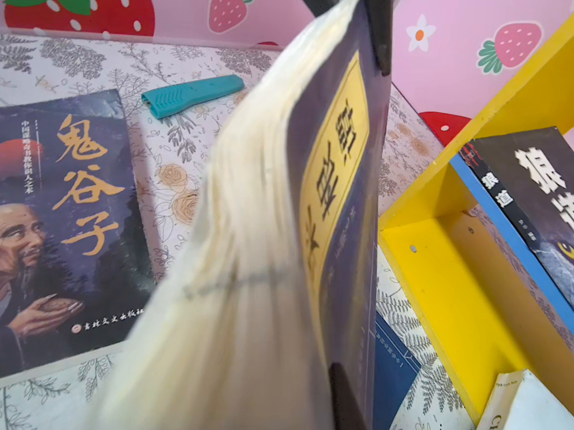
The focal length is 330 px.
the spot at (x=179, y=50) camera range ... 45.0 centimeters
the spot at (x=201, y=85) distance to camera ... 41.0 centimeters
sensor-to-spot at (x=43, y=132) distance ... 29.0 centimeters
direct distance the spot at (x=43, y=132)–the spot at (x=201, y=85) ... 17.8 centimeters
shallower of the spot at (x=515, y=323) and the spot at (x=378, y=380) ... the spot at (x=378, y=380)
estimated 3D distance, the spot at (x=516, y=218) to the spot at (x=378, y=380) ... 17.3 centimeters
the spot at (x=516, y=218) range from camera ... 24.7 centimeters
